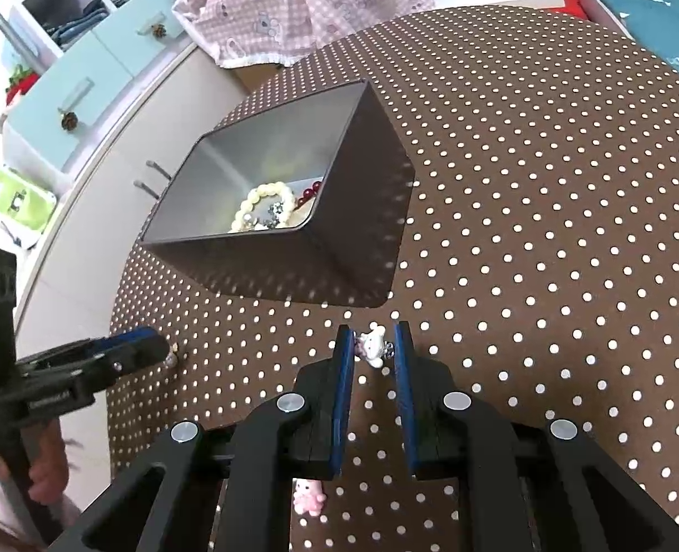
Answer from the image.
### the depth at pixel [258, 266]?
I'd estimate 16.3 cm.

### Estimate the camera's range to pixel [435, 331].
Somewhere near 14.9 cm.

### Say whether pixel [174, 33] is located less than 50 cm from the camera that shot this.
no

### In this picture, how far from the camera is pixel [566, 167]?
It's about 14.8 cm away.

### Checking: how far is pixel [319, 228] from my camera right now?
The depth is 12.3 cm.

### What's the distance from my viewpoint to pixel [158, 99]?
Estimated at 81.4 cm.

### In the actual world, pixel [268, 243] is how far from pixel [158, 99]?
I get 98.3 cm.

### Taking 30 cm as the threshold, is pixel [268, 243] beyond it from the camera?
no

